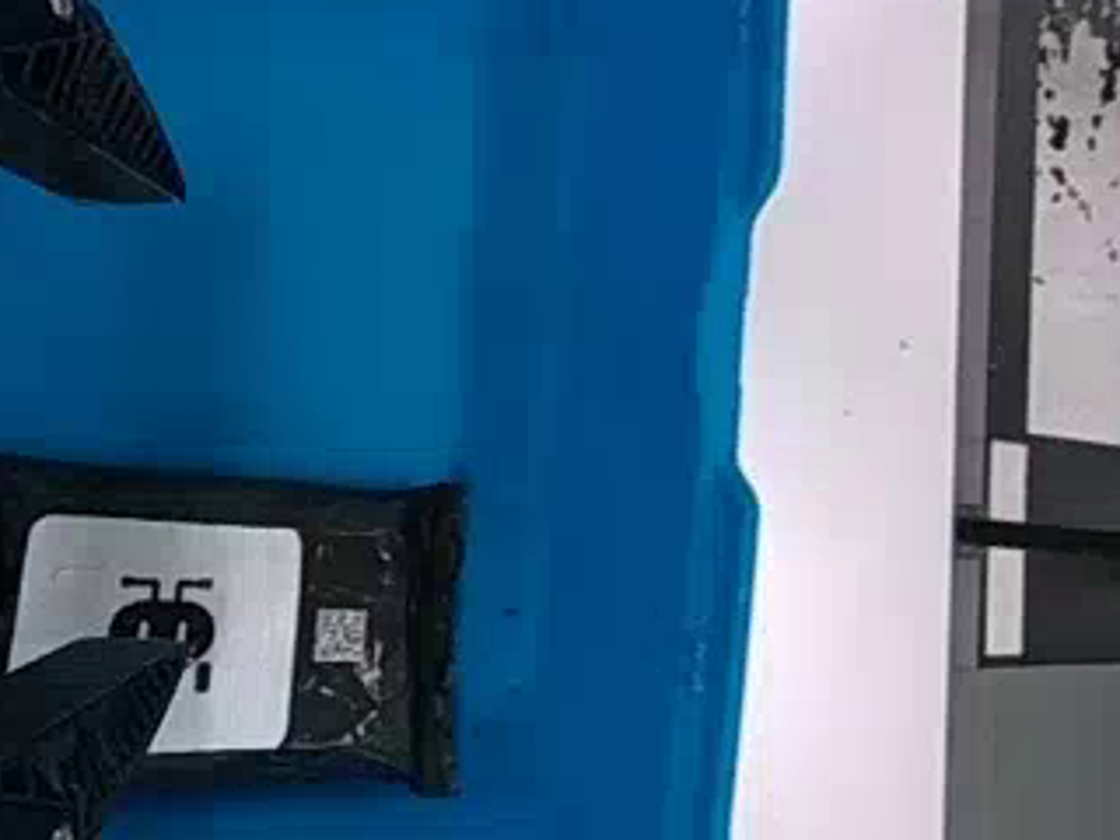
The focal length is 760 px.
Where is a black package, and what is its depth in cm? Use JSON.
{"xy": [295, 575], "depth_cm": 21.3}
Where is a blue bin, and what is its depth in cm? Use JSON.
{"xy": [428, 302], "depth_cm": 25.3}
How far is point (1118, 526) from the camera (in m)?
1.59
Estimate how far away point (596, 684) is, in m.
0.23
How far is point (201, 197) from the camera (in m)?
0.23
